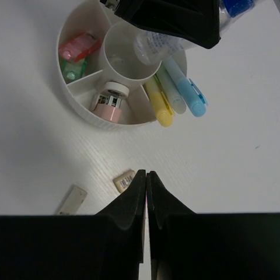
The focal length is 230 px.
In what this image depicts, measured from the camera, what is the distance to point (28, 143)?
306 mm

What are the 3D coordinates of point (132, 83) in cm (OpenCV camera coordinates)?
(-0.7, -5.8, 23.5)

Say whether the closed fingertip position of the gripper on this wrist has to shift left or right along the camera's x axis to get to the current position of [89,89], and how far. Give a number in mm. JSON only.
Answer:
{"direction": "left", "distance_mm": 63}

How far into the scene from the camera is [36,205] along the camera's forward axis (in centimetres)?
30.4

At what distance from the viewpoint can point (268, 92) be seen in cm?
43.3

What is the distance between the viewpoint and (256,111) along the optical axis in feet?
1.383

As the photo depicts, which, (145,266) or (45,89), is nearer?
(145,266)

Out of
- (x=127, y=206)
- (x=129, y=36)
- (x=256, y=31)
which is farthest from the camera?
(x=256, y=31)

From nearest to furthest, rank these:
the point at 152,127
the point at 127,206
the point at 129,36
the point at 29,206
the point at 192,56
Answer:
the point at 127,206, the point at 129,36, the point at 29,206, the point at 152,127, the point at 192,56

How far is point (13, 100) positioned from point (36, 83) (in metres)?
0.037

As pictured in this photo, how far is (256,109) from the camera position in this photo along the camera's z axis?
0.422 metres

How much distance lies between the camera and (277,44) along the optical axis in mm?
445

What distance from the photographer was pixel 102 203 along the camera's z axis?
0.330 meters

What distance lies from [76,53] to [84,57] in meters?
0.012

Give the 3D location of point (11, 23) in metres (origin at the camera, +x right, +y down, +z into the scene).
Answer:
(-0.169, -0.154, 0.308)

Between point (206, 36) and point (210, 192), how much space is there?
27.7cm

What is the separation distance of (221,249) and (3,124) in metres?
0.328

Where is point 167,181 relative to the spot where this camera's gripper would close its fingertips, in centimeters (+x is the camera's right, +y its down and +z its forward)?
(4.0, 4.3, 21.3)

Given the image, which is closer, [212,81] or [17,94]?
[17,94]

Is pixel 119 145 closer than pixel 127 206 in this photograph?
No

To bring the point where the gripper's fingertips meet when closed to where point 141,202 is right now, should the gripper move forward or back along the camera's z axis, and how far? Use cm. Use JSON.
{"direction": "back", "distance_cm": 5.7}

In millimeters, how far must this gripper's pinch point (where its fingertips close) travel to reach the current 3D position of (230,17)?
135

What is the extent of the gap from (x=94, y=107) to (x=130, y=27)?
9.3 cm

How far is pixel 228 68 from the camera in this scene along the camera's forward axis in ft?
1.339

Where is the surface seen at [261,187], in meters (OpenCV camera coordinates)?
(0.227, 0.089, 0.415)

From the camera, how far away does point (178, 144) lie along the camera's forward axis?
37.0 cm

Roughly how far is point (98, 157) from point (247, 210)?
282mm
